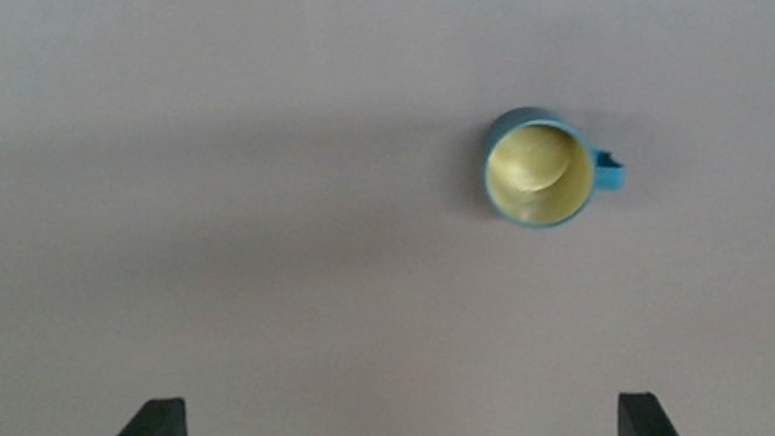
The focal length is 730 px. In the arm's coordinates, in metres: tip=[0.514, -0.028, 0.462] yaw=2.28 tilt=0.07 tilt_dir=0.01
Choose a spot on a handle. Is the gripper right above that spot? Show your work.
Handle: pixel (608, 172)
Going straight down, the gripper lands at: (458, 120)
Error right in the image ≈ 0.120 m
Error up in the image ≈ -0.038 m
Image right, in the arm's axes = (cos(yaw), sin(yaw)) = (cos(2.28), sin(2.28)) = (-0.651, 0.759)
Image up, in the arm's axes = (-sin(yaw), cos(yaw)) = (-0.759, -0.651)
Move = error right * image right + error up * image up = 0.120 * (-0.651, 0.759) + (-0.038) * (-0.759, -0.651) = (-0.049, 0.116) m
Target = tip + move = (0.514, -0.028) + (-0.049, 0.116) = (0.465, 0.088) m
Length of the move = sqrt((-0.049)^2 + 0.116^2) = 0.126 m
Lined up (within 0.02 m)? 0.126 >= 0.02, so no
